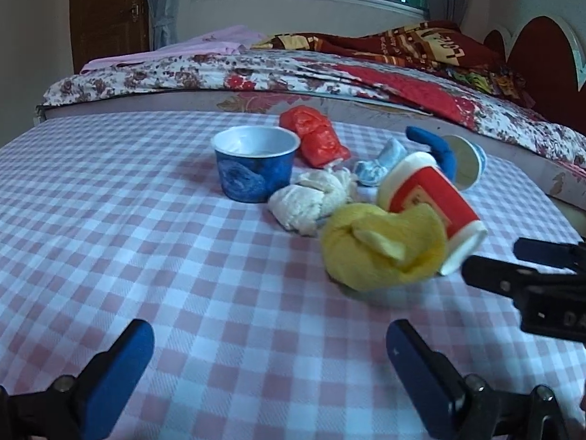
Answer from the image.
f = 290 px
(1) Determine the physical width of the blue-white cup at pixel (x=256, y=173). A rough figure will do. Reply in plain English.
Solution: To fit around the blue-white cup at pixel (x=256, y=173), the fingers should spread 7 cm.
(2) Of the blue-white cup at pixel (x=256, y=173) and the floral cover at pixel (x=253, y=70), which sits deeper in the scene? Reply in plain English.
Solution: Between the blue-white cup at pixel (x=256, y=173) and the floral cover at pixel (x=253, y=70), the greater distance from the camera belongs to the floral cover.
